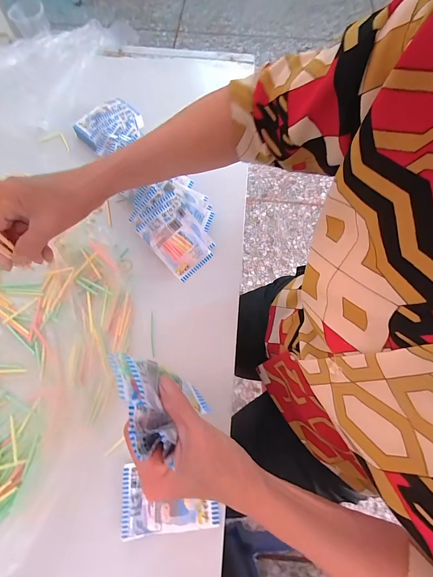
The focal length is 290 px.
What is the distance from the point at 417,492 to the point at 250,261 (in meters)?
1.08

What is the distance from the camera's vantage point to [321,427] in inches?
14.28

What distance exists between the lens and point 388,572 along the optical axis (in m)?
0.22

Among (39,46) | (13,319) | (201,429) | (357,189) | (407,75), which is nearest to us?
(407,75)

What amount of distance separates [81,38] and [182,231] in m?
0.51

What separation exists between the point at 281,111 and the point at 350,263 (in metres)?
0.17

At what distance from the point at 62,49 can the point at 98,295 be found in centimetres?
53.7

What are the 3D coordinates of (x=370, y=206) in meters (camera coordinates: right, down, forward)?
(0.113, -0.060, 0.214)

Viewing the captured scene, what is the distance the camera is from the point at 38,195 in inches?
10.82

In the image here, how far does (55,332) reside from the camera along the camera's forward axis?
15.32 inches

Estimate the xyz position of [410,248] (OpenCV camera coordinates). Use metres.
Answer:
(0.131, -0.027, 0.196)

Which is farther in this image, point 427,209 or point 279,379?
point 279,379

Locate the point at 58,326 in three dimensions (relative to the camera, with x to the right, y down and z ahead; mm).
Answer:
(-212, 51, 391)

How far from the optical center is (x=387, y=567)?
225 mm

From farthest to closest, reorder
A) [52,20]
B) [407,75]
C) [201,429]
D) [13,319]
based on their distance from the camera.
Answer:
[52,20] > [13,319] > [201,429] > [407,75]

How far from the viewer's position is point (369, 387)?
22.1cm

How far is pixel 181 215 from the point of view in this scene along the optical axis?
44.2cm

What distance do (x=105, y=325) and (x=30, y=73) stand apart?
1.756 ft

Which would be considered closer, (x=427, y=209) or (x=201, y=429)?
(x=427, y=209)

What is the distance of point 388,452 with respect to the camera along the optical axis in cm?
20.3

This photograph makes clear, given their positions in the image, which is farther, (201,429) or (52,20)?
(52,20)

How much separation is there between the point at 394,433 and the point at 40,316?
1.380 ft

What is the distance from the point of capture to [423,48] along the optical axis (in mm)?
161
